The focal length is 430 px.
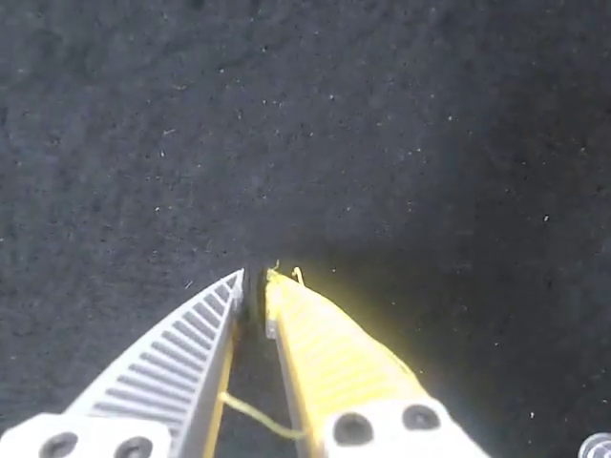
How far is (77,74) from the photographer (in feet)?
0.432

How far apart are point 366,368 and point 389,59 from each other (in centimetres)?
9.5

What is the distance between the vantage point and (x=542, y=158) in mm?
144

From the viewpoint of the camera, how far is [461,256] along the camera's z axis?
147 mm

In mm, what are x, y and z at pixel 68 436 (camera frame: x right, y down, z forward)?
(-37, 35, 71)

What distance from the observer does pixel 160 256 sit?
140mm

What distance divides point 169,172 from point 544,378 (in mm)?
148

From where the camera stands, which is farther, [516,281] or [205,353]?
[516,281]

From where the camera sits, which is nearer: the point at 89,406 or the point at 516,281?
the point at 89,406

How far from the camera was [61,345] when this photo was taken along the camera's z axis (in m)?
0.143

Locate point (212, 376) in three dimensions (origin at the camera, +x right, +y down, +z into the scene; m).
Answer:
(-0.018, 0.034, 0.096)

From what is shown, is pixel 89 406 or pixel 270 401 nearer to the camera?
pixel 89 406

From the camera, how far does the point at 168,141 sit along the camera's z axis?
135mm

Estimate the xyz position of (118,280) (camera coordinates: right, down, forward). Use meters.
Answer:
(-0.057, 0.018, 0.141)

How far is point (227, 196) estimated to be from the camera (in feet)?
0.455

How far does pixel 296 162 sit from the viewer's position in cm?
13.8

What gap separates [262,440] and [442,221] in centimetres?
9.7

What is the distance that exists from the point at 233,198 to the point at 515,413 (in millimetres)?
125

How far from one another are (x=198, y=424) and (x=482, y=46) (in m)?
0.134

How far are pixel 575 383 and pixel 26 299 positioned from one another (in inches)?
7.49

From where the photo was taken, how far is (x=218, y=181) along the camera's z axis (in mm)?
138
